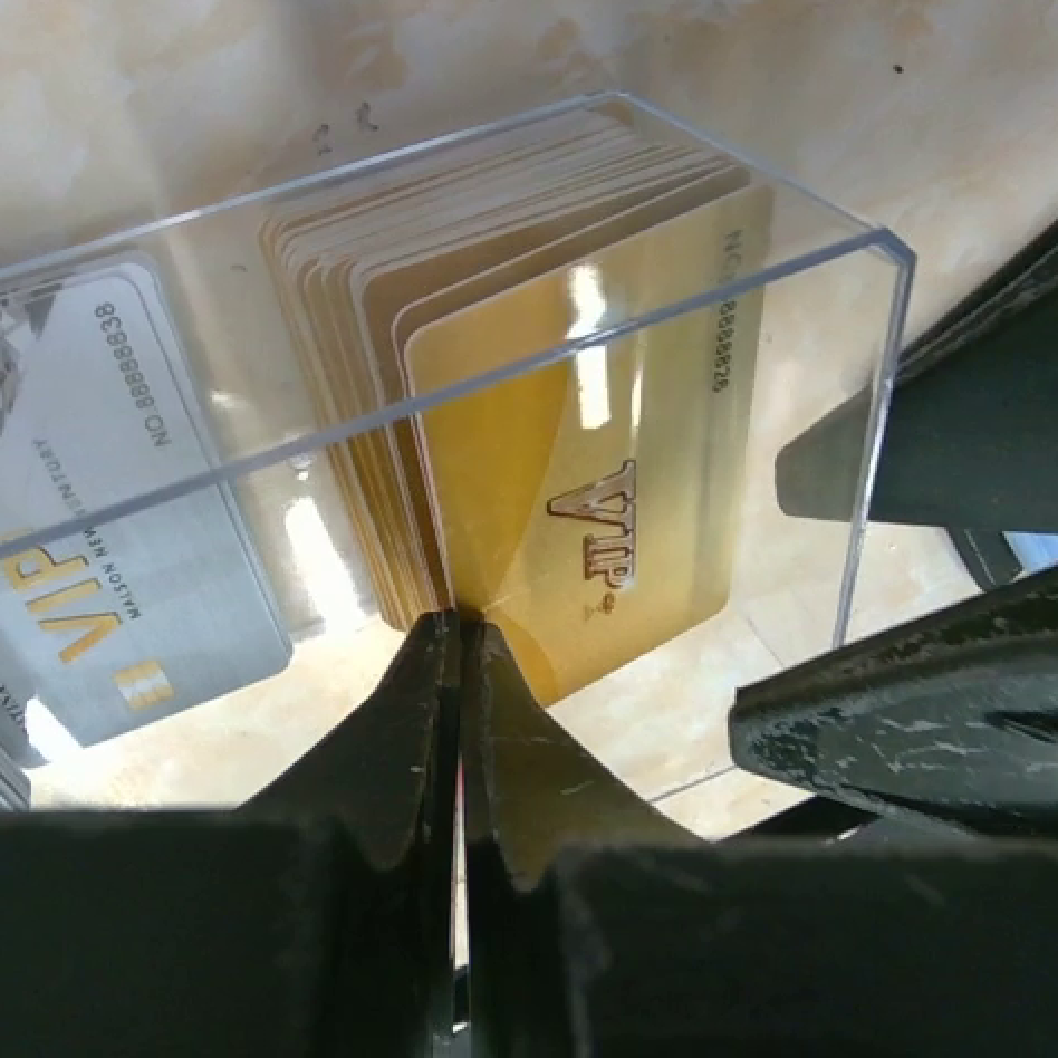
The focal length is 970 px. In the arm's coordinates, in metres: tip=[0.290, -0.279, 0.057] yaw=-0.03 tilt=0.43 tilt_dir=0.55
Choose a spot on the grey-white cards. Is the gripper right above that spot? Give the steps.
Grey-white cards: at (32, 523)
Going straight down, the gripper lands at: (376, 498)
Error right in the picture ~ -0.057 m
Error up in the picture ~ 0.015 m (measured in the arm's xy plane; from this camera angle, the point appears below the landing spot)
Picture right, in the arm's axes = (cos(yaw), sin(yaw)) = (cos(-0.03), sin(-0.03)) = (1.000, -0.030)
Picture up, in the arm's axes = (-sin(yaw), cos(yaw)) = (0.030, 1.000)
Move = error right * picture right + error up * picture up = -0.057 * (1.000, -0.030) + 0.015 * (0.030, 1.000) = (-0.057, 0.017) m
New position = tip + move = (0.290, -0.279) + (-0.057, 0.017) = (0.233, -0.262) m
Length of the move = sqrt((-0.057)**2 + 0.017**2) = 0.059 m
Lined up (within 0.02 m)? 0.059 >= 0.02, so no
